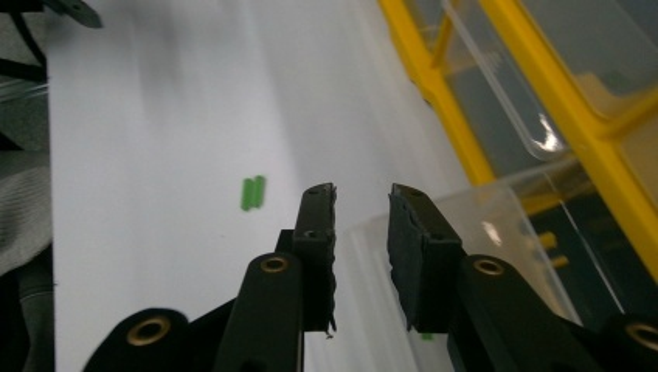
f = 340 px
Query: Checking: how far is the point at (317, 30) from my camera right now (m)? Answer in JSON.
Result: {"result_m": 0.322}
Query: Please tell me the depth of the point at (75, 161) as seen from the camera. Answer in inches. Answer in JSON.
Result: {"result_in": 11.4}
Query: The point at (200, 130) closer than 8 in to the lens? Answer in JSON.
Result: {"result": false}
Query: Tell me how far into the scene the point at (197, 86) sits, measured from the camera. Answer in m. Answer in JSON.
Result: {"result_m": 0.309}
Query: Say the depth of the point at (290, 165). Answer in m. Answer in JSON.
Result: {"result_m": 0.273}
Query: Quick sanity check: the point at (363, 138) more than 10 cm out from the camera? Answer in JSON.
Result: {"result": true}
